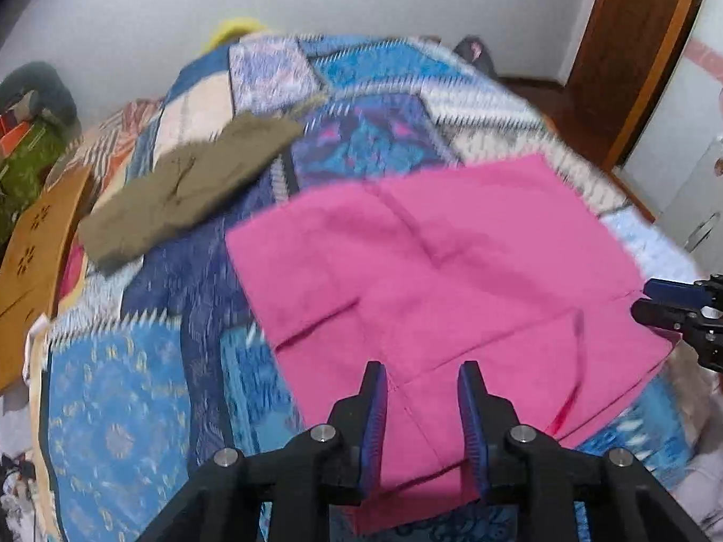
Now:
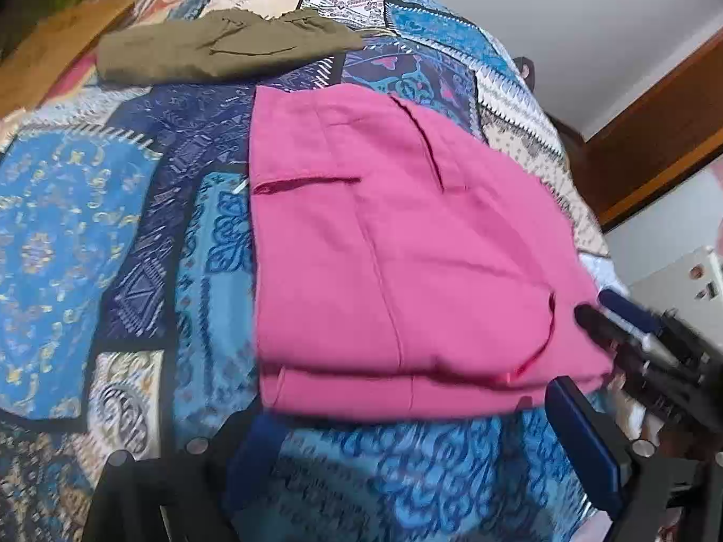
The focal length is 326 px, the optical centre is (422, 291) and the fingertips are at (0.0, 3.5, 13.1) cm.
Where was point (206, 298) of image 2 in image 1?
[257, 445]
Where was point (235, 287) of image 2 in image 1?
[274, 427]
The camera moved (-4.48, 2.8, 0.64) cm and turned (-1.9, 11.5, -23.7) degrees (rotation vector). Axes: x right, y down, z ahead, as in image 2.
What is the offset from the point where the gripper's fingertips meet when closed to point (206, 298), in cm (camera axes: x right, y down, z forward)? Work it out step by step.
In image 1: (257, 445)
Lens distortion: too large to triangulate
Depth: about 11.6 cm
Right of the camera: about -9.1 cm
Down from the camera: about 0.3 cm
Offset = (right, down, depth) - fingertips = (-9.1, 0.3, 11.6) - (0.0, 3.5, 13.1) = (-9.1, -3.2, -1.5) cm
Between the fingers? no
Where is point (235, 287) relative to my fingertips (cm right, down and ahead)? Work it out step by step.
In image 1: (274, 427)
Lens distortion: too large to triangulate
Depth: about 12.1 cm
Right of the camera: about -7.9 cm
Down from the camera: about -0.2 cm
Offset = (right, down, depth) - fingertips = (-7.9, -0.2, 12.1) - (0.0, 3.5, 13.1) = (-7.9, -3.7, -1.0) cm
Between the fingers? no
